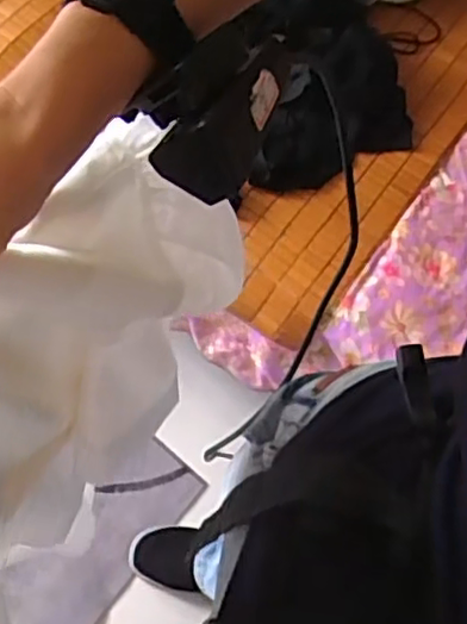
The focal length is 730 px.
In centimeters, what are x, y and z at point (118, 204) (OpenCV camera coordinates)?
(-5.7, -5.4, 35.5)

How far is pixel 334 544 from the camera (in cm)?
35.7

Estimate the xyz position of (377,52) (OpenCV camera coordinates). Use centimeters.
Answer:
(23.8, -43.3, 120.1)

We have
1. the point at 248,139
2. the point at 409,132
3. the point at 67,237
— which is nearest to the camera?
the point at 248,139

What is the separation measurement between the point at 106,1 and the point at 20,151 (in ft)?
0.207

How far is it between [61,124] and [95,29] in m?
0.038

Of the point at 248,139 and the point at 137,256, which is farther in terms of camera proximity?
the point at 137,256

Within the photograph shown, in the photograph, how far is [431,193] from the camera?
1.112m

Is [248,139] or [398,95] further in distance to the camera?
[398,95]

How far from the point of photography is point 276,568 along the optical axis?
38.4cm

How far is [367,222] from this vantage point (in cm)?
107.1

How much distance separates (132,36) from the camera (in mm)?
241

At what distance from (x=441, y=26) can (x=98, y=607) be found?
1.134 meters

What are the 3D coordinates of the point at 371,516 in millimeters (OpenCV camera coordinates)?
(59, 89, 346)

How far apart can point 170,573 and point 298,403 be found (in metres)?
0.893

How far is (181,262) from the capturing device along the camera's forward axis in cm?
37.3

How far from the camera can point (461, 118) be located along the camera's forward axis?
1.191 m

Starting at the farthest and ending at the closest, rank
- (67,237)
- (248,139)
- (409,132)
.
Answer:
(409,132) → (67,237) → (248,139)

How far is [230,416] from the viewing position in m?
1.316

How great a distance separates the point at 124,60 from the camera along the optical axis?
0.236 metres

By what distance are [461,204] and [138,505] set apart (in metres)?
0.740

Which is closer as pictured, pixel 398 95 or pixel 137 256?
pixel 137 256

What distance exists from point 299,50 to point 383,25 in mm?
198
